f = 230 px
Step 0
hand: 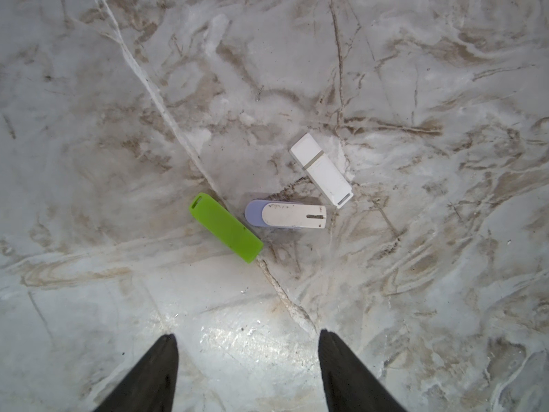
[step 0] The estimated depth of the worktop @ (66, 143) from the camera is 14.8 cm.
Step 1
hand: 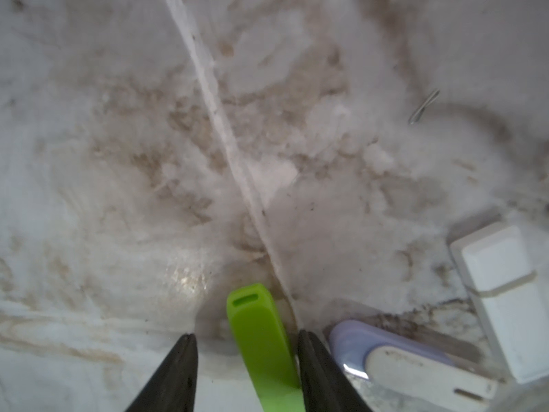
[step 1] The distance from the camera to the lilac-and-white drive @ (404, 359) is 8.5 cm.
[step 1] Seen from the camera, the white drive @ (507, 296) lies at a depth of 8.4 cm.
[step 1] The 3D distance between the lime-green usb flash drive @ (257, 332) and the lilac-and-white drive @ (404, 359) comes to 5.2 cm.
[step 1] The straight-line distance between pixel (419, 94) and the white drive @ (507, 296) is 6.9 cm.
